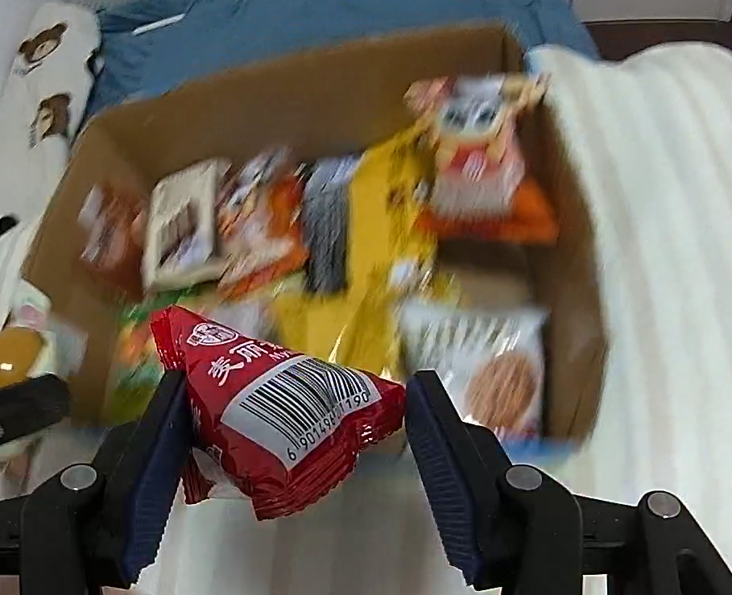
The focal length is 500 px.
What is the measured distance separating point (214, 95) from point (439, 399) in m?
0.294

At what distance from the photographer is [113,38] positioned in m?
1.204

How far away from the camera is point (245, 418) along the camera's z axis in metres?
0.099

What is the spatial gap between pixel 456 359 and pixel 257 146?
221 mm

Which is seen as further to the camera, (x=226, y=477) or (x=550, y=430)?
(x=550, y=430)

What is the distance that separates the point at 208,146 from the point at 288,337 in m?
0.174

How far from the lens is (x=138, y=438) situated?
8.6 cm

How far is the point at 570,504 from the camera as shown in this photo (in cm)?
7.4

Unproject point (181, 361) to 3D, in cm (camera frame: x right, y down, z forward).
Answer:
(-4.3, 1.6, 11.2)

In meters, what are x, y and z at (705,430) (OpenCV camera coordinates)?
(0.174, 0.071, 0.204)

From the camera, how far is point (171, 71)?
111.4 cm

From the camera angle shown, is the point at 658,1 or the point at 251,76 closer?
the point at 251,76

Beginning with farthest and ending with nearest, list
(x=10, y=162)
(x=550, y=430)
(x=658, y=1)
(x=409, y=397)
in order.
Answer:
(x=658, y=1)
(x=10, y=162)
(x=550, y=430)
(x=409, y=397)

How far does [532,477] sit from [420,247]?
0.750 ft

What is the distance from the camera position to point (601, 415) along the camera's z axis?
225 millimetres

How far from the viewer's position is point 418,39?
0.928ft

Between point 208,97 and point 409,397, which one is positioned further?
point 208,97

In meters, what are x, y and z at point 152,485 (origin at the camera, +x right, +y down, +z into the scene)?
(-0.037, 0.035, 0.080)

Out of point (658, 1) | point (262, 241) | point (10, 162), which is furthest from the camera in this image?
point (658, 1)

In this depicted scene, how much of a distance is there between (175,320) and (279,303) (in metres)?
0.194

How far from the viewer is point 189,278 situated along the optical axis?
34.5 cm

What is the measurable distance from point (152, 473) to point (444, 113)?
23.6cm

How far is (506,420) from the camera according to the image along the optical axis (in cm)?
24.8
